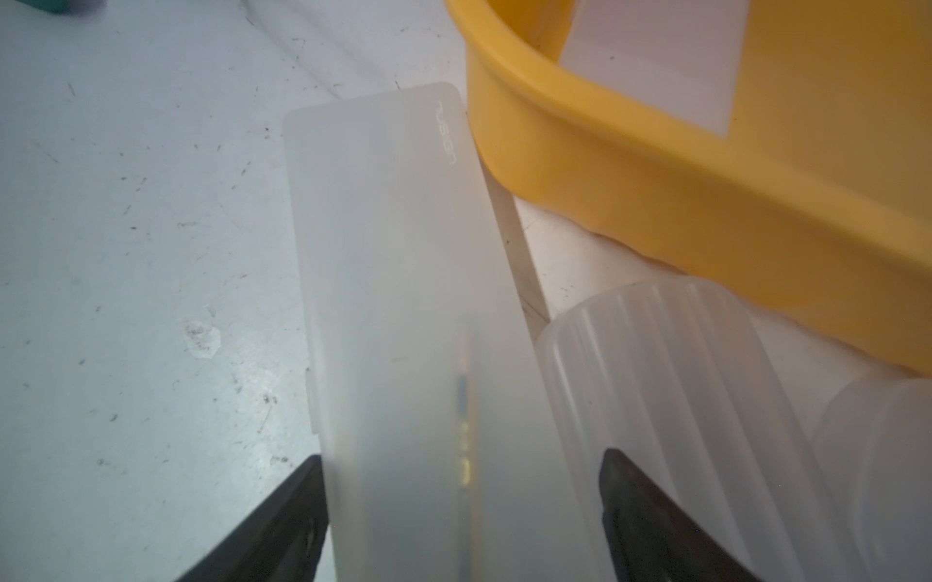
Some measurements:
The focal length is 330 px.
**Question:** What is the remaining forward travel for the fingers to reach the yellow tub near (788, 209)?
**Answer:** 0.016 m

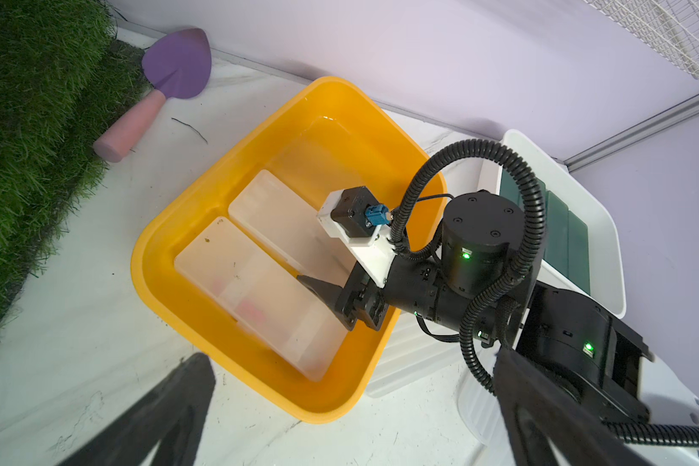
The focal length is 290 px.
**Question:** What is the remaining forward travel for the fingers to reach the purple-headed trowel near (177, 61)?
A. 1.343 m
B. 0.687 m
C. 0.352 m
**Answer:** C. 0.352 m

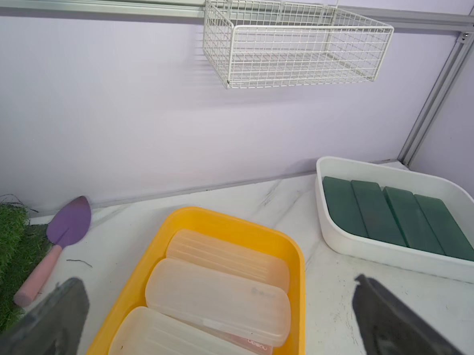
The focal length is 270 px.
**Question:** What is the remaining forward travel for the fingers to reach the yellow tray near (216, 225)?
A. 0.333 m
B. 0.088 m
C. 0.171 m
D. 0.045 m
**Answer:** A. 0.333 m

